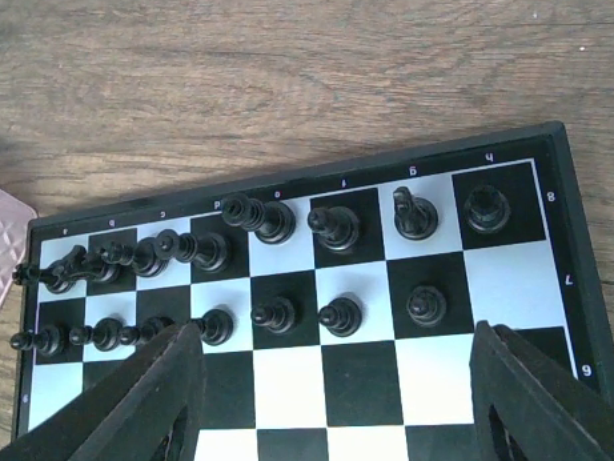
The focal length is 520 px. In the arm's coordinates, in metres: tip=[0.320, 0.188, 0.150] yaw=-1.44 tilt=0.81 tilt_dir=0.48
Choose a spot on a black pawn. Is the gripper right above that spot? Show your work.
Black pawn: pixel (340, 316)
Going straight down, the gripper lands at: (438, 345)
Gap right in the image ≈ -0.035 m
Gap up in the image ≈ 0.011 m
Image right, in the arm's axes = (cos(yaw), sin(yaw)) = (cos(-1.44), sin(-1.44)) = (0.130, -0.991)
Image up, in the arm's axes = (-sin(yaw), cos(yaw)) = (0.991, 0.130)
Move = gap right × image right + gap up × image up = -0.035 × (0.130, -0.991) + 0.011 × (0.991, 0.130) = (0.006, 0.036) m
Goal = tip + move = (0.320, 0.188) + (0.006, 0.036) = (0.326, 0.224) m
Length of the move = √(0.006² + 0.036²) = 0.036 m
Lined up (within 0.02 m)? 0.036 ≥ 0.02, so no
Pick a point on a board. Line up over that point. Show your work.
Board: pixel (310, 408)
Going straight down, the gripper lands at: (438, 345)
Gap right in the image ≈ -0.054 m
Gap up in the image ≈ -0.025 m
Image right, in the arm's axes = (cos(yaw), sin(yaw)) = (cos(-1.44), sin(-1.44)) = (0.130, -0.991)
Image up, in the arm's axes = (-sin(yaw), cos(yaw)) = (0.991, 0.130)
Move = gap right × image right + gap up × image up = -0.054 × (0.130, -0.991) + (-0.025) × (0.991, 0.130) = (-0.032, 0.050) m
Goal = tip + move = (0.320, 0.188) + (-0.032, 0.050) = (0.288, 0.238) m
Length of the move = √((-0.032)² + 0.050²) = 0.059 m
Lined up already (within 0.02 m)? 0.059 ≥ 0.02, so no
